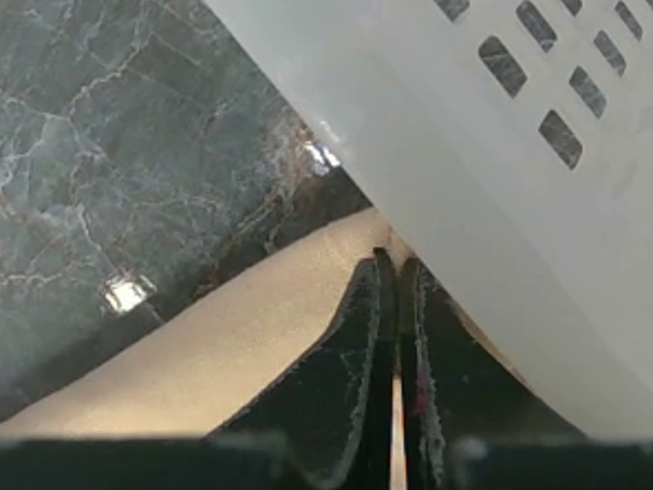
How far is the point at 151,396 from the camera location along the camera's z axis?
228mm

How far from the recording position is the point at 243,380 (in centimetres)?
21.5

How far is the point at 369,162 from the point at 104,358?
177 millimetres

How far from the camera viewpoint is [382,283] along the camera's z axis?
5.15 inches

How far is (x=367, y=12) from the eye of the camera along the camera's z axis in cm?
8.0

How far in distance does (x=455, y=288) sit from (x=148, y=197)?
0.145m

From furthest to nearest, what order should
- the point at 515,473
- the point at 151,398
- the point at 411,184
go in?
the point at 151,398, the point at 411,184, the point at 515,473

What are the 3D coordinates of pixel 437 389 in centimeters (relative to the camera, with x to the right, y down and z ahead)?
(1.2, 1.5, 9.0)

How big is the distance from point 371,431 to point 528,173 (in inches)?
1.19

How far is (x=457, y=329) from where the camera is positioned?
0.108m

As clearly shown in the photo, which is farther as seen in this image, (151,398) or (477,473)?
(151,398)

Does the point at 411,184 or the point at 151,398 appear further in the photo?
the point at 151,398

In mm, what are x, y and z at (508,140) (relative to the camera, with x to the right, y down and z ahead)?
(19, -11, 88)

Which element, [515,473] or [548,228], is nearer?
[515,473]

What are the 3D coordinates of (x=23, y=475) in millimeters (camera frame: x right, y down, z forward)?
(-12, 9, 36)

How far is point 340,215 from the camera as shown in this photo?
0.676 feet

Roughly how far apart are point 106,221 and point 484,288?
6.18 inches

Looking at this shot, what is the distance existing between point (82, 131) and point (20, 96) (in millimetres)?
18

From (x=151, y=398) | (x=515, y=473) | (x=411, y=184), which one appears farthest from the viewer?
(x=151, y=398)

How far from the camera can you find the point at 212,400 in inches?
8.68

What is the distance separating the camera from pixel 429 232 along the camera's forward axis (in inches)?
3.35

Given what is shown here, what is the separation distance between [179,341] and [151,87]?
0.063m

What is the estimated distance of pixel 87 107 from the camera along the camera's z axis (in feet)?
0.700
